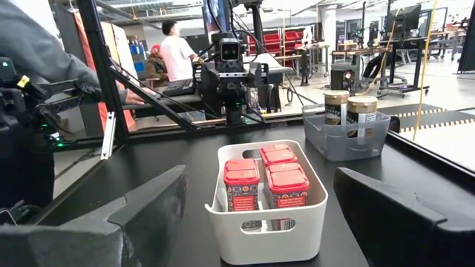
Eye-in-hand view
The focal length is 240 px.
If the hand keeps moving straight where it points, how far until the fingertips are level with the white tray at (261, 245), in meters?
Something like 0.116 meters.
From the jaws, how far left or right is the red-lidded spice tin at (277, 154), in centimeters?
4.3 centimeters to the right or so.
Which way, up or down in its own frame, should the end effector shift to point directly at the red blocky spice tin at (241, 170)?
You'd move down.
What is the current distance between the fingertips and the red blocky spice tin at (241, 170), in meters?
Roughly 0.232 meters.
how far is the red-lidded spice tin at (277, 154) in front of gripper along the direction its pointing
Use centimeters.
The red-lidded spice tin at (277, 154): 21.8 centimeters.
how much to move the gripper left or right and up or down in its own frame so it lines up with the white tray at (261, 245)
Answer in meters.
The gripper should go 0.014 meters to the right and 0.159 meters down.
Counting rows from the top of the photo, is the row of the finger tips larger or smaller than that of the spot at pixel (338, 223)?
The row number is smaller for the finger tips.
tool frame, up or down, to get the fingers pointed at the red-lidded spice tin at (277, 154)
Move the gripper down.
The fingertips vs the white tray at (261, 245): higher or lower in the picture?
The fingertips are higher in the picture.
